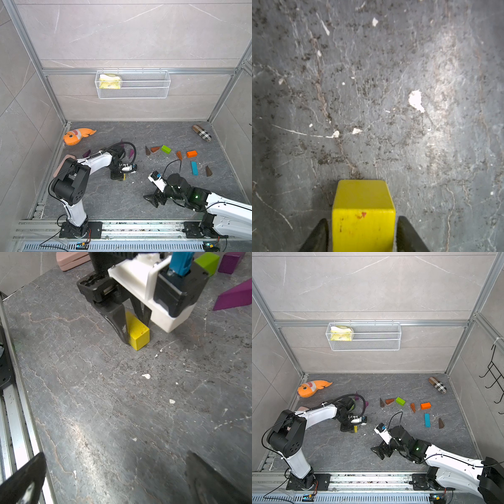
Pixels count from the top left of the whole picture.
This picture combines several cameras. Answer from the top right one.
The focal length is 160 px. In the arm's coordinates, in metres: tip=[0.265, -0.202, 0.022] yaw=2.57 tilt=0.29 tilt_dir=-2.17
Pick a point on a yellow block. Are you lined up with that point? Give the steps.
Yellow block: pixel (363, 234)
Going straight down, the gripper lands at: (362, 228)
Error right in the picture ~ 0.000 m
Error up in the picture ~ 0.012 m (measured parallel to the ground, though from here the point appears below the landing spot)
Picture right, in the arm's axes = (cos(yaw), sin(yaw)) = (cos(2.57), sin(2.57)) = (-0.841, 0.541)
Picture up, in the arm's axes = (-sin(yaw), cos(yaw)) = (-0.541, -0.841)
Move = error right * picture right + error up * picture up = 0.000 * (-0.841, 0.541) + 0.012 * (-0.541, -0.841) = (-0.006, -0.010) m
New position = tip + move = (0.265, -0.202) + (-0.006, -0.010) = (0.259, -0.212) m
Length of the move = sqrt((-0.006)**2 + (-0.010)**2) = 0.012 m
Lined up (within 0.02 m)? 0.012 < 0.02, so yes
